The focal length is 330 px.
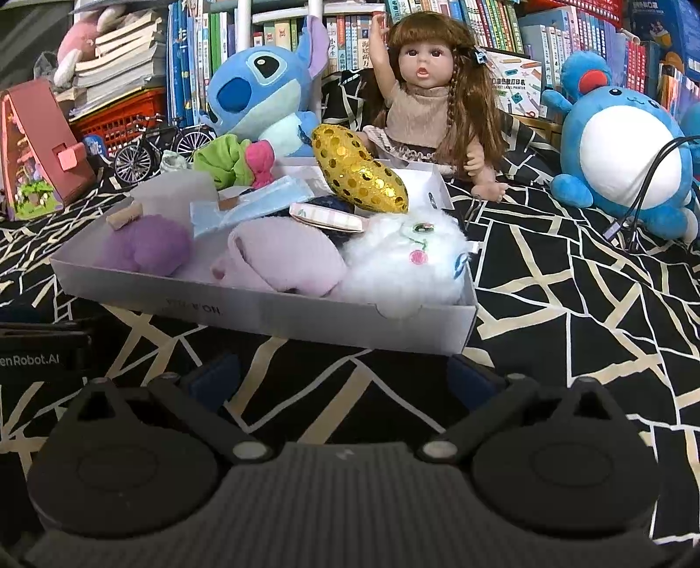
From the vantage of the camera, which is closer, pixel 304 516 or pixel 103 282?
pixel 304 516

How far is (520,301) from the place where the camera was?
0.637 ft

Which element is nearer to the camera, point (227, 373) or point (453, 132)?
point (227, 373)

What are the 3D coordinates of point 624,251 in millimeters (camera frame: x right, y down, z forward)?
(289, -30, 247)

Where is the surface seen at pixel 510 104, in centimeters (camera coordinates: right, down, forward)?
(25.6, -27.3, 40.7)

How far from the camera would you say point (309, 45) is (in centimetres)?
34.6

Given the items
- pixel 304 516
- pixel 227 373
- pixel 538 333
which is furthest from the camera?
pixel 538 333

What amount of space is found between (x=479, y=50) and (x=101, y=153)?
62.7cm

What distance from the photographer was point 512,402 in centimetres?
7.7

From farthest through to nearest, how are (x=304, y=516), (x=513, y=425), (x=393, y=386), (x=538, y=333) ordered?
(x=538, y=333)
(x=393, y=386)
(x=513, y=425)
(x=304, y=516)

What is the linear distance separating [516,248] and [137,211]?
0.993 feet

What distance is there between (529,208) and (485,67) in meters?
0.177

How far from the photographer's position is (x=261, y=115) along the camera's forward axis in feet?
1.134

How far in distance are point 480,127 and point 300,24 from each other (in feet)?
1.064

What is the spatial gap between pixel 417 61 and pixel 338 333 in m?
0.320

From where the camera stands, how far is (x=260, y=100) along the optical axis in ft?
1.088

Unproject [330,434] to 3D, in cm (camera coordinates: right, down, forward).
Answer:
(-0.7, 6.5, 12.7)

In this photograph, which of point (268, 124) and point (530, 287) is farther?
point (268, 124)

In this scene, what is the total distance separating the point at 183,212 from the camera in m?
0.215

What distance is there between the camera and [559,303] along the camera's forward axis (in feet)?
0.627

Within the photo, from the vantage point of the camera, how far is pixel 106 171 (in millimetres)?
449

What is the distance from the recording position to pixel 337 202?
0.199 meters

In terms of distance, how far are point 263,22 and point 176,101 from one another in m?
0.192
